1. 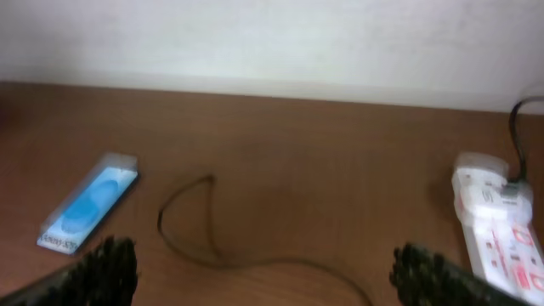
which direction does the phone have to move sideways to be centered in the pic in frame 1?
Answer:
right
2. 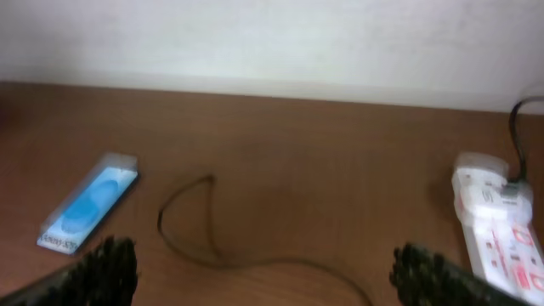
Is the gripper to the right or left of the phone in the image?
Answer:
right
